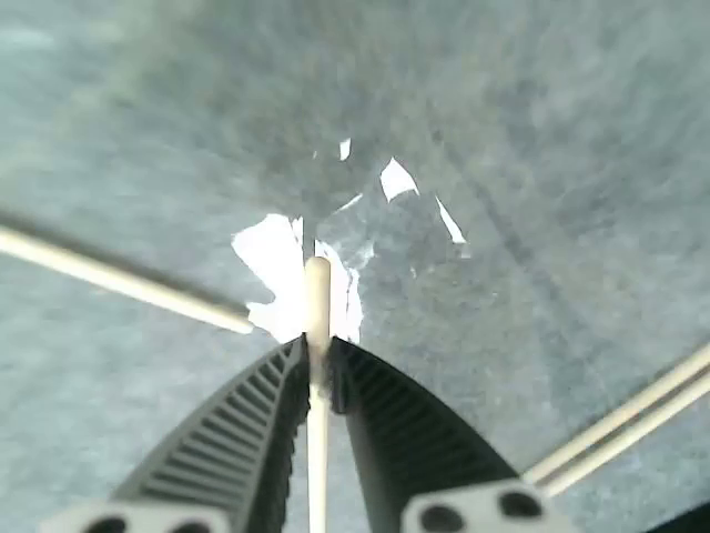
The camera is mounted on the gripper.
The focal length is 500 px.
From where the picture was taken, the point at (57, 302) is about sixteen centimetres away.
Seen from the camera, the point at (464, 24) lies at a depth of twelve centimetres.
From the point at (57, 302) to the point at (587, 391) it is twenty centimetres.
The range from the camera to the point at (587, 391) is twenty centimetres.
